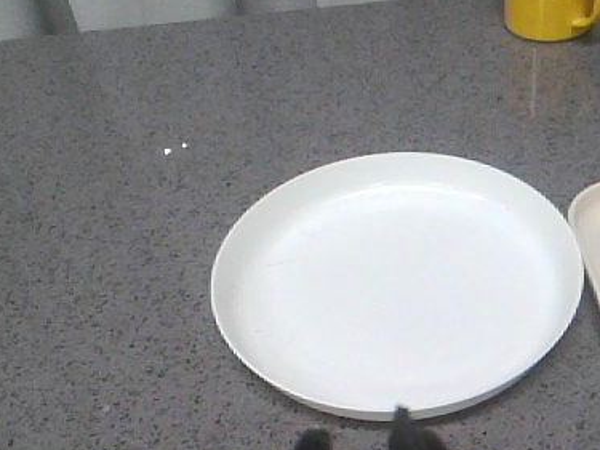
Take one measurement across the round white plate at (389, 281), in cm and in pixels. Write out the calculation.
Real span ≈ 18.1 cm
Edges: (211, 298), (583, 273)
Span in the image = √((583 − 211)² + (298 − 273)²) = 373 px
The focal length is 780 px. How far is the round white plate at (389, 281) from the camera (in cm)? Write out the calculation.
Distance = focal length × real span / span in the image = 780 × 18.1 / 373 = 37.8 cm
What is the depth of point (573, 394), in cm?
35.1
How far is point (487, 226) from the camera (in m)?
0.435
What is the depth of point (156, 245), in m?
0.450
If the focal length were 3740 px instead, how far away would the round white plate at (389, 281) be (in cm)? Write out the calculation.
Distance = focal length × real span / span in the image = 3740 × 18.1 / 373 = 181.5 cm
